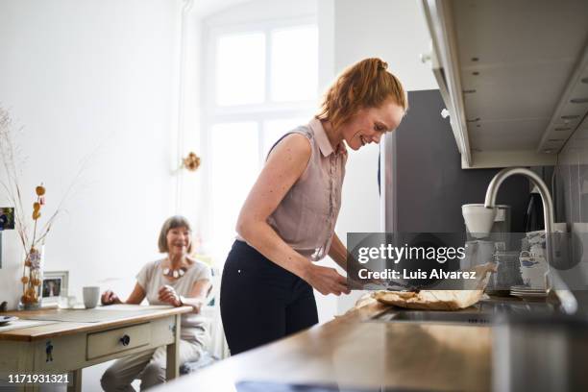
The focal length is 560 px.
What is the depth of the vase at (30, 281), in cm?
268.0
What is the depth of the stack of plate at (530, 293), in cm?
161.2
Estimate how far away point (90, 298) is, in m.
2.586
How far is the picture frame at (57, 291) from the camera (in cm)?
298.8
